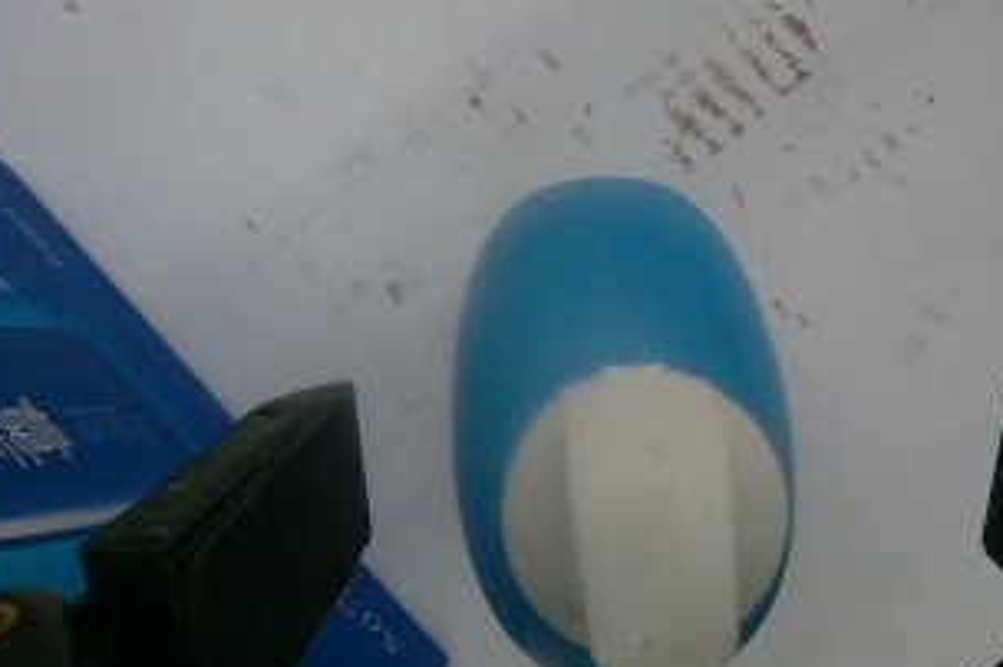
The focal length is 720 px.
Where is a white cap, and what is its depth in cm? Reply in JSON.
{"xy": [645, 506], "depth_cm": 7.2}
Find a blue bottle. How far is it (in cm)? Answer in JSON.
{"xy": [621, 414], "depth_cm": 7.9}
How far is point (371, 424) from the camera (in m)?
0.27
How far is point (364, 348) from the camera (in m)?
0.27
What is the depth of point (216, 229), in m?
0.26
